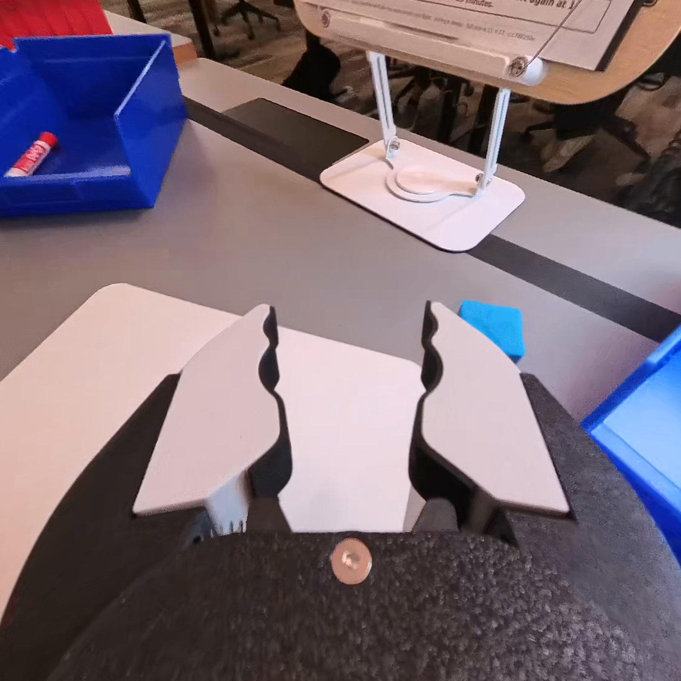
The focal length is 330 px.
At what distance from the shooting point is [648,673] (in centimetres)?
4.1

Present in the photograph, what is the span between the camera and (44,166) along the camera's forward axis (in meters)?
0.462

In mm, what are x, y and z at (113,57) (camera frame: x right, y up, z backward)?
(-332, 417, -486)

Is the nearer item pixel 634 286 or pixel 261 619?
pixel 261 619

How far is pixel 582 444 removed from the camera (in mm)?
71

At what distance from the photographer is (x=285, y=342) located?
289 millimetres

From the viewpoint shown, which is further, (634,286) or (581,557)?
(634,286)

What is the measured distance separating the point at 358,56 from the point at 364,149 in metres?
3.327

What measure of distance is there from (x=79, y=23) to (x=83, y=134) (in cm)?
31.6

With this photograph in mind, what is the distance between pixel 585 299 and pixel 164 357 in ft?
1.259

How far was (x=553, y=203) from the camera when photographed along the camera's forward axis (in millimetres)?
394

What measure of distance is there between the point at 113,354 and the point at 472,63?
14.49 inches

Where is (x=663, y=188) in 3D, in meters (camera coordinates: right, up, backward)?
(1.457, 0.683, -1.419)

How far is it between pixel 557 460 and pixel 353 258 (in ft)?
0.992

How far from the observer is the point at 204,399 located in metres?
0.085

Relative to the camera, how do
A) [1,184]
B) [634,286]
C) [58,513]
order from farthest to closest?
[1,184], [634,286], [58,513]

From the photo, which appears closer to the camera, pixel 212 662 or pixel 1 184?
pixel 212 662

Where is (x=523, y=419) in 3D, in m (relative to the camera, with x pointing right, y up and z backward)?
(0.043, -0.018, -0.076)

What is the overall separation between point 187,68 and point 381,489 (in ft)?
2.876

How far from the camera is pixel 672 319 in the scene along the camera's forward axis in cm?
29.2

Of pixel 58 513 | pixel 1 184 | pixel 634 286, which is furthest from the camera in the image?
pixel 1 184

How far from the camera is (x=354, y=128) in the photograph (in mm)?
517

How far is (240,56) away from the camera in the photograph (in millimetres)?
2915
